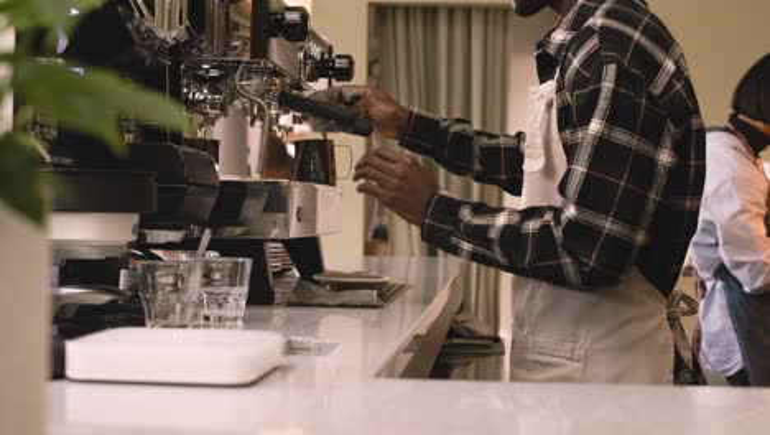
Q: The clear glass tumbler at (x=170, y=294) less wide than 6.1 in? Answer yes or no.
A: yes
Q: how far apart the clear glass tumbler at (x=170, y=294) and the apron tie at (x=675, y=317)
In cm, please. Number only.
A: 99.7
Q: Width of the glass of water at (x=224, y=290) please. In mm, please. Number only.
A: 63
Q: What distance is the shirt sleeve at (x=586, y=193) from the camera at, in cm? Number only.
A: 240.7
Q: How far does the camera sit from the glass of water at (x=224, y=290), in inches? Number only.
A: 86.7
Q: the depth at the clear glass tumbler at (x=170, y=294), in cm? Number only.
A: 210.3
